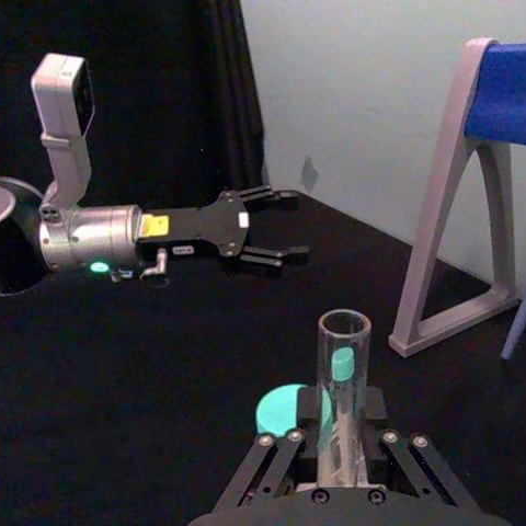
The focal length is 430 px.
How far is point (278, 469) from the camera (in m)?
0.122
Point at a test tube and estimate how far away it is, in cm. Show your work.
Position in the image: (342, 329)
Endpoints: (318, 397), (364, 398)
Apparent span = √((364 − 318)² + (398 − 397)²) = 46 px
True span ≈ 1.5 cm
Distance from the camera = focal length × true span ÷ apparent span = 430 × 1.5 ÷ 46 = 14.0 cm
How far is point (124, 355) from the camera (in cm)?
43.9
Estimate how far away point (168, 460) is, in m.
0.321
